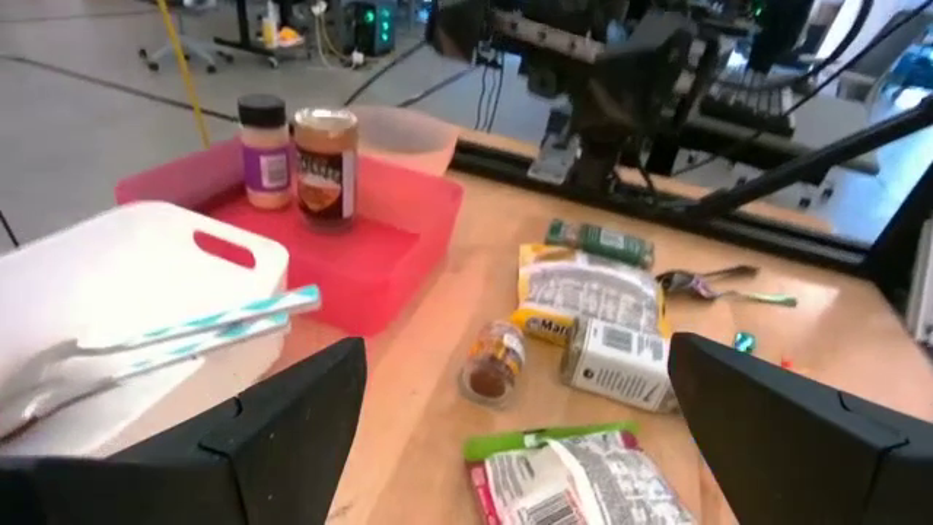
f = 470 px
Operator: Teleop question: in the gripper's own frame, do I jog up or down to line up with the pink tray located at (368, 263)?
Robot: In the gripper's own frame, pointing straight at the pink tray located at (368, 263) requires the gripper to move down.
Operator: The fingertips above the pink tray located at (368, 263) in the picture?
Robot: No.
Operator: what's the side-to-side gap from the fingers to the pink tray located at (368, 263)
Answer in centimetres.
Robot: 11.0 cm left, approximately.
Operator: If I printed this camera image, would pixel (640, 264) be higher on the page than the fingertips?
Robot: Yes.
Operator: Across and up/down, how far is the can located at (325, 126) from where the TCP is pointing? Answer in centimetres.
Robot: 14.5 cm left and 2.9 cm up should do it.
